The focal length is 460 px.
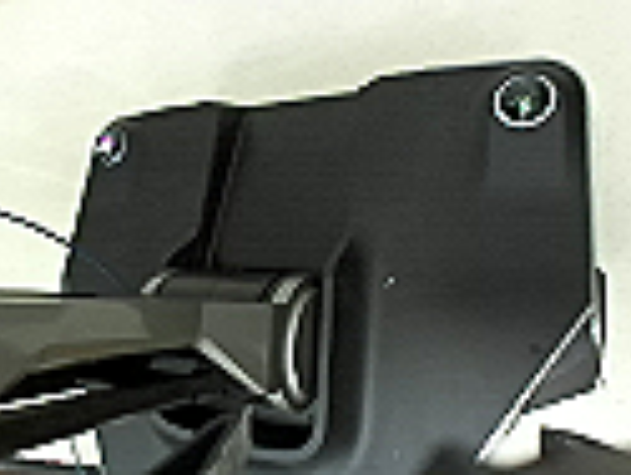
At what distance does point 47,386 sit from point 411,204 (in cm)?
33.2

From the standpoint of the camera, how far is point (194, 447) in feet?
0.413

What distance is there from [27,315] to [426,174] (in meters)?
0.355

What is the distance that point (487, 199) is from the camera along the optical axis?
42.7 cm

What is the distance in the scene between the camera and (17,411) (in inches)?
8.75

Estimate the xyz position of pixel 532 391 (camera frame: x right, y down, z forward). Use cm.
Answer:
(17.9, 12.7, 37.4)

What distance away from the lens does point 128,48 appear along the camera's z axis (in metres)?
0.988

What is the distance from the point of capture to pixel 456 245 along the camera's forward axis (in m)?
0.426

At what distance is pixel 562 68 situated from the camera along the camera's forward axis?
424 mm

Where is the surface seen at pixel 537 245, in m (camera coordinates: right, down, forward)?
(0.197, 0.007, 0.402)

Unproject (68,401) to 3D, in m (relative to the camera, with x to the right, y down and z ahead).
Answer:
(-0.131, 0.087, 0.243)

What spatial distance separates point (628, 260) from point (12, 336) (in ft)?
2.229

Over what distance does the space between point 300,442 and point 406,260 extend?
19.3 centimetres

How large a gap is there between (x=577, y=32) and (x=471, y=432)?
608 mm

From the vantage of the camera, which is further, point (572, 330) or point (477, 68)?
point (477, 68)

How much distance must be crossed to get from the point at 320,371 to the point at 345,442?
65 millimetres

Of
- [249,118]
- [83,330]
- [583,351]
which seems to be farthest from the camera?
[249,118]

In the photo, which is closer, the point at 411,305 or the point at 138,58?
the point at 411,305

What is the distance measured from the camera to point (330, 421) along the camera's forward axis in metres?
0.407

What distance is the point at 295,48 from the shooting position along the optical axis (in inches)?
33.91

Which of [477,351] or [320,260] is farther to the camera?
[320,260]

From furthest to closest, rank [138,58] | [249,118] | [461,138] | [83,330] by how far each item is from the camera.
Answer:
[138,58]
[249,118]
[461,138]
[83,330]

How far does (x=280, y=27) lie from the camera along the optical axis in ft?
2.876
